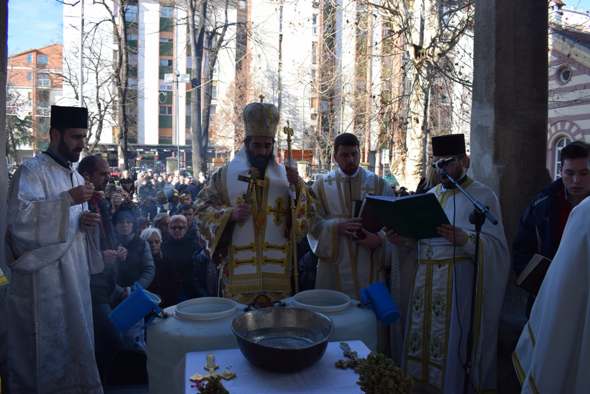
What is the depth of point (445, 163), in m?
3.18
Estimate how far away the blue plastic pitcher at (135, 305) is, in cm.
240.6
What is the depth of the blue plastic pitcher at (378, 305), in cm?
270.1
